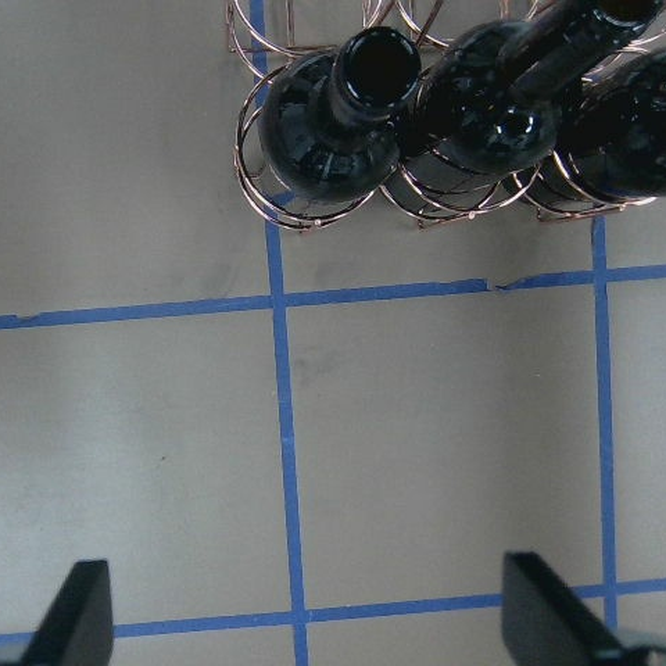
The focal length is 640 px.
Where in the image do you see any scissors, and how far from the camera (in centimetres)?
This photo doesn't show any scissors.
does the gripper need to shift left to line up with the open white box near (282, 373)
I can't answer that: there isn't an open white box in the photo.
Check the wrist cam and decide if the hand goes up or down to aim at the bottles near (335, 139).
Go up.
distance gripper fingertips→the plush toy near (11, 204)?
I can't see the plush toy here.
